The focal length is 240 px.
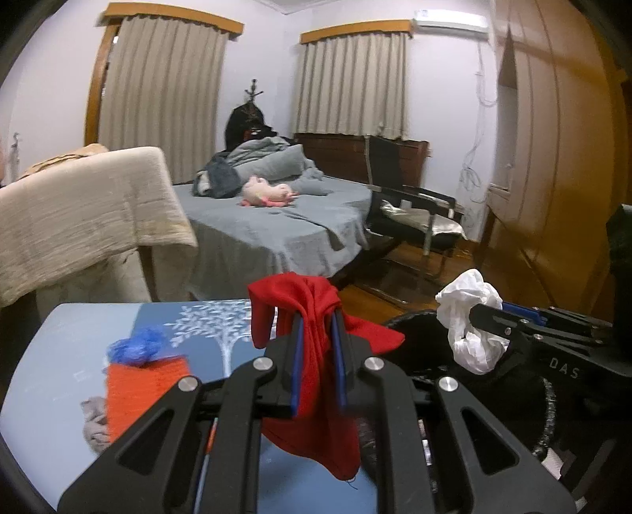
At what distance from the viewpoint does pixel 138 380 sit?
19.3cm

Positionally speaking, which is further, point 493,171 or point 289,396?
point 493,171

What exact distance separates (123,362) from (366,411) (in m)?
0.302

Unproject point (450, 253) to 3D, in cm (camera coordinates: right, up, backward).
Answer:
(132.6, 6.2, -217.5)

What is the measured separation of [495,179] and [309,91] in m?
2.519

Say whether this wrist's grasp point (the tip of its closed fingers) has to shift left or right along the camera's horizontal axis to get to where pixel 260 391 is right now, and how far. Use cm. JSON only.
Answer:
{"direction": "left", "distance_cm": 1.8}

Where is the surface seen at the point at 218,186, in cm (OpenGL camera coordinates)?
(-68.4, 49.9, -152.2)

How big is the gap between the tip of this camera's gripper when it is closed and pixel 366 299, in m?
1.296

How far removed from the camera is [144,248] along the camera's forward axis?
1.988 feet

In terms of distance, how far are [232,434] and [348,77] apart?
10.559 feet

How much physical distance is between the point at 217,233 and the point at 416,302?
1106 mm

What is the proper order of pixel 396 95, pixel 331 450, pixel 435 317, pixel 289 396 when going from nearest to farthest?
pixel 289 396, pixel 331 450, pixel 435 317, pixel 396 95

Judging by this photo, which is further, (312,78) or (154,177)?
(312,78)

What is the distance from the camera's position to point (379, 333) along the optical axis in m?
0.139

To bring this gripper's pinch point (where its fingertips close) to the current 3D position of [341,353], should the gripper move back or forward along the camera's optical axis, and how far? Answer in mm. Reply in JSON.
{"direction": "back", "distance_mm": 47}

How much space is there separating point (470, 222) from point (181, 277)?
257.3cm

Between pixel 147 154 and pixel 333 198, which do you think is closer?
pixel 147 154

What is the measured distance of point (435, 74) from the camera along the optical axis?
185.0 cm

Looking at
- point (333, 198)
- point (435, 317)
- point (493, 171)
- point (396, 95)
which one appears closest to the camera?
point (435, 317)

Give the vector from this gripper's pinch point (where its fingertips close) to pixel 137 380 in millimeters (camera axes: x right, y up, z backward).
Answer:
(-202, -101, -60)

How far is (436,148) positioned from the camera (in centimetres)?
216.9

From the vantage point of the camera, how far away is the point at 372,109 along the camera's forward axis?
231.8cm

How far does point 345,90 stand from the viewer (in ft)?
7.892

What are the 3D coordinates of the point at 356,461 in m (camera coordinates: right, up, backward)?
(0.020, -0.103, -0.092)

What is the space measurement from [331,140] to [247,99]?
4.291 ft

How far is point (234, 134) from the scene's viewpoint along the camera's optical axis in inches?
105.50

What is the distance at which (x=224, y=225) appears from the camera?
101.1cm
